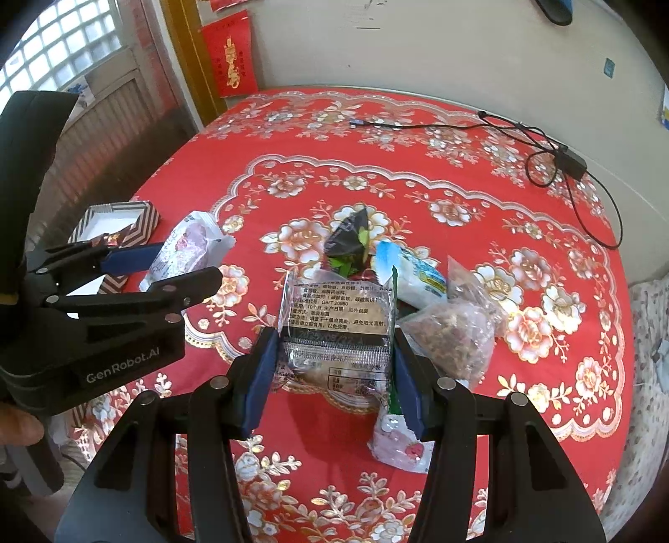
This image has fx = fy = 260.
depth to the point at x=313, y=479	148 mm.
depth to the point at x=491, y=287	213 mm.
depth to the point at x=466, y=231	249 mm.
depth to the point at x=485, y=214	259 mm.
